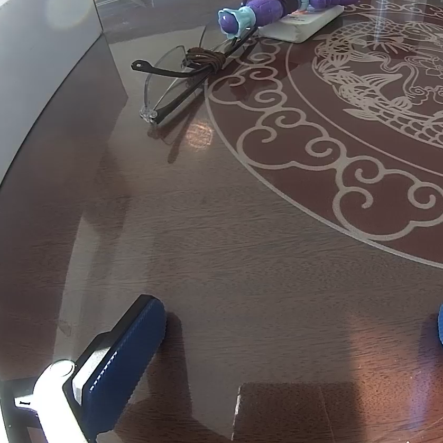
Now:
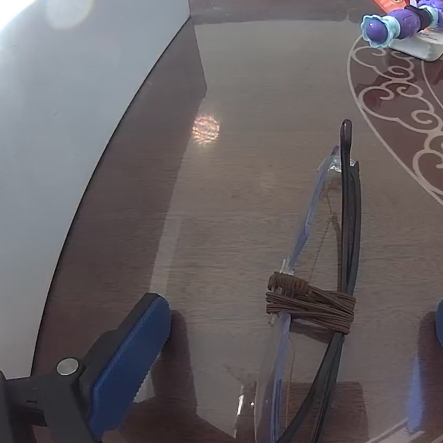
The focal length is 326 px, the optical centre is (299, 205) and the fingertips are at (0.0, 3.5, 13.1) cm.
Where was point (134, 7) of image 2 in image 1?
[36, 39]
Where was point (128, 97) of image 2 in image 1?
[34, 116]
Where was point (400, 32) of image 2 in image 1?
[257, 19]
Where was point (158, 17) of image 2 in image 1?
[63, 42]
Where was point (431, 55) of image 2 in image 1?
[299, 36]
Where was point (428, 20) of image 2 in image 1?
[297, 3]
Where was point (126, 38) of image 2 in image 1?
[29, 67]
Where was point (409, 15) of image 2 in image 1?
[267, 1]
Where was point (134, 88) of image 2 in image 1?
[39, 110]
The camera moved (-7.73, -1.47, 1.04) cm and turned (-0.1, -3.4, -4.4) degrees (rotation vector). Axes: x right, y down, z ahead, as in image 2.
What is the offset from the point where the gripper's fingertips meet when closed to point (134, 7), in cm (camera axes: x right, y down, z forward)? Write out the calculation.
Match in image 1: (36, 39)
Lens distortion: too large to triangulate
Depth by eye ≈ 17.3 cm
Right of the camera ≈ -11.4 cm
Down from the camera ≈ -13.7 cm
Offset = (right, down, depth) − fingertips = (-11.4, -13.7, 17.3) − (0.0, 3.5, 13.1) = (-11.4, -17.2, 4.2) cm
Would the fingertips close on that exact spot? no
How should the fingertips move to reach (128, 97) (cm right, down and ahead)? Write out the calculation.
Match in image 1: (34, 116)
Lens distortion: too large to triangulate
Depth by eye ≈ 18.7 cm
Right of the camera ≈ -11.4 cm
Down from the camera ≈ -7.2 cm
Offset = (right, down, depth) − fingertips = (-11.4, -7.2, 18.7) − (0.0, 3.5, 13.1) = (-11.4, -10.7, 5.6) cm
Would the fingertips close on that exact spot? no
